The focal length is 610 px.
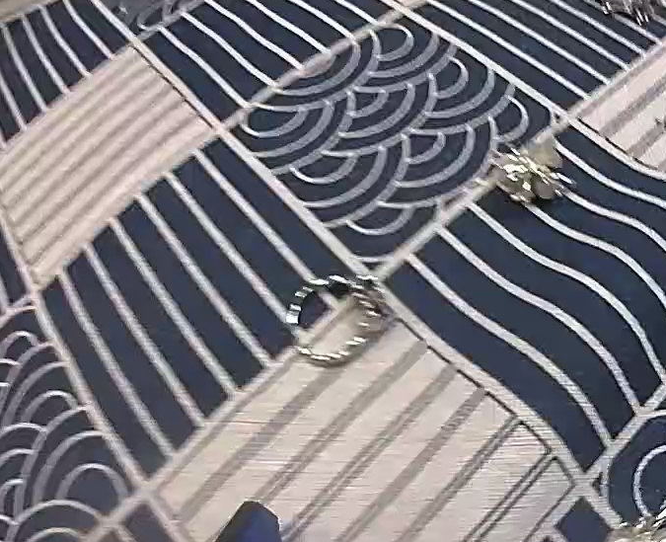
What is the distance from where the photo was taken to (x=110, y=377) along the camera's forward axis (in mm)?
151

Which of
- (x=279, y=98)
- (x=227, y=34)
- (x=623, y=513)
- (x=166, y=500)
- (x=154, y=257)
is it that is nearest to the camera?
(x=623, y=513)

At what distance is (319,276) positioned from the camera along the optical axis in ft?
0.499

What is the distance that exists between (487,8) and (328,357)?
13.2 centimetres

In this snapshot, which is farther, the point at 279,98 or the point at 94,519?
the point at 279,98

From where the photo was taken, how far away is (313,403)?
137mm

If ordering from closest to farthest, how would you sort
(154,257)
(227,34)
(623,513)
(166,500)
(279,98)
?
1. (623,513)
2. (166,500)
3. (154,257)
4. (279,98)
5. (227,34)

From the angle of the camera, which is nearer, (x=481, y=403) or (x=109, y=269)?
(x=481, y=403)

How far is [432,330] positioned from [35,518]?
0.115m

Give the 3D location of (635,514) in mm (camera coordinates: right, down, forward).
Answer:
(63, 52, 110)

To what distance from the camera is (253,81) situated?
0.634 ft

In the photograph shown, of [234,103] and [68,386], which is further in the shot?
[234,103]

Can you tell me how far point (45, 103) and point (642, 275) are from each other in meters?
0.217

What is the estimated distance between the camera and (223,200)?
17.1 cm

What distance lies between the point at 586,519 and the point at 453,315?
0.183 feet

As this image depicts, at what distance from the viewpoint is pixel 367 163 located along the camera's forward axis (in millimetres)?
166

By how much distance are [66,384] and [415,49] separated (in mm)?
143

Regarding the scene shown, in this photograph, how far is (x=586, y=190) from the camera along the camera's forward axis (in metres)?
0.150

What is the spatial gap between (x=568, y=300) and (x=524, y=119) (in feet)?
0.192

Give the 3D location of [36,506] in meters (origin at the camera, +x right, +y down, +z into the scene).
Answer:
(-0.082, 0.057, 0.139)

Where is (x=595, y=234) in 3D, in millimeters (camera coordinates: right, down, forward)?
(65, -10, 143)

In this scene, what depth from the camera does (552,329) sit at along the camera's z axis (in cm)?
13.3

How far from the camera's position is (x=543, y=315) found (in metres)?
0.135
